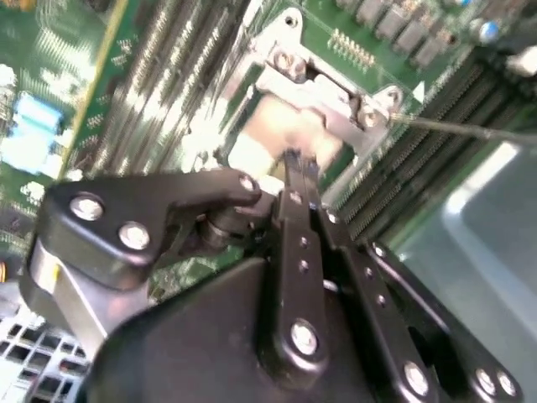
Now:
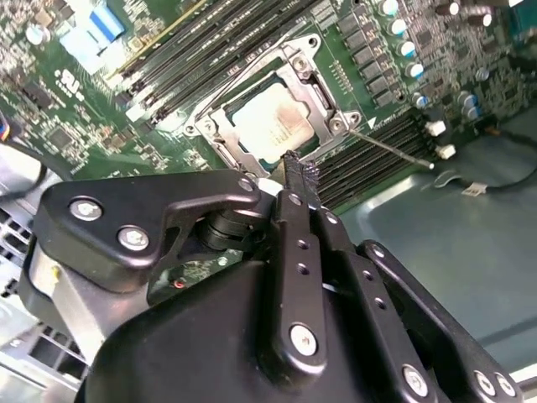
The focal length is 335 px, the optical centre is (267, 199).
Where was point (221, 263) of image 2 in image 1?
hidden
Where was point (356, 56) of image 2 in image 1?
[361, 11]
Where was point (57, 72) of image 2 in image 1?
[22, 189]
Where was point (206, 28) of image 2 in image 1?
[148, 68]
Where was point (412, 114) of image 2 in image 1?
[479, 57]
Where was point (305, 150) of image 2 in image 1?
[339, 166]
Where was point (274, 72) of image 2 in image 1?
[254, 86]
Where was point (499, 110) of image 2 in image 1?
out of view
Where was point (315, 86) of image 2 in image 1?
[319, 77]
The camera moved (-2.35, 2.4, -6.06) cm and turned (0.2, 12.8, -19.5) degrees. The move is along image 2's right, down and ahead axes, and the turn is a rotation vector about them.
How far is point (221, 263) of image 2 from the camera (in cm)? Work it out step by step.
In image 1: hidden, so can't triangulate
Depth by eye: about 27.8 cm
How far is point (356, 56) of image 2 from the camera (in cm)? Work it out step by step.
In image 1: (361, 11)
Lens distortion: small
Corrected for the turn = (361, 11) rotated by (-0.2, -12.8, 19.5) degrees = (338, 50)
Parallax in x = 338 - 356 = -18 px
Pixels from centre = 338 - 267 = 71 px
Depth = (focal length * move right - pixels from centre * move ahead) / parallax = (335 * (-2.35) - 71 * (-6.06)) / (-18) = (-787.25 - (-430.26)) / (-18) = -356.99 / (-18) = 19.8 cm
